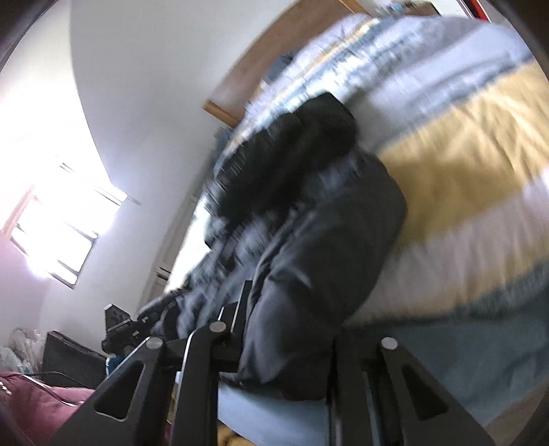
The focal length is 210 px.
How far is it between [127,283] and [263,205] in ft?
4.87

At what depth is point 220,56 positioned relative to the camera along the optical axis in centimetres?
145.3

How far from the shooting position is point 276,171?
1.148ft

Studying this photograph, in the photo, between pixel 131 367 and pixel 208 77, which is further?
pixel 208 77

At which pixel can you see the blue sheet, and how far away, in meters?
(429, 360), 0.111 meters

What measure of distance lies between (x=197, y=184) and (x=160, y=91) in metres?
1.24

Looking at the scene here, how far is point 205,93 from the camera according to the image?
5.883 feet

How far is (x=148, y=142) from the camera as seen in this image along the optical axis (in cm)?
176.0

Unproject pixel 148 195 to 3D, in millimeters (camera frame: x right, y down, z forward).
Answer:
(-1101, -315, 1623)

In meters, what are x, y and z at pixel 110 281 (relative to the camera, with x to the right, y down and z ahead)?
(-1.202, 0.374, 1.197)

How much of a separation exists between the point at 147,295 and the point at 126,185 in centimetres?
95.9

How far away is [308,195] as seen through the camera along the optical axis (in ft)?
1.02

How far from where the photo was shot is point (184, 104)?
1.89 meters

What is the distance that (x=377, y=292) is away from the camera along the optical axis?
0.19m

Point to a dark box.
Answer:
[69, 357]

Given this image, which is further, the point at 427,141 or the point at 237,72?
the point at 237,72

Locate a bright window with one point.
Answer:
[58, 223]

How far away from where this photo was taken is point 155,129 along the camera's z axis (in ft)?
6.12

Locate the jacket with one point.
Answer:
(319, 240)

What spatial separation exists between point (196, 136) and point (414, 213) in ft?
8.35

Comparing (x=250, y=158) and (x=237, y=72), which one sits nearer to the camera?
(x=250, y=158)
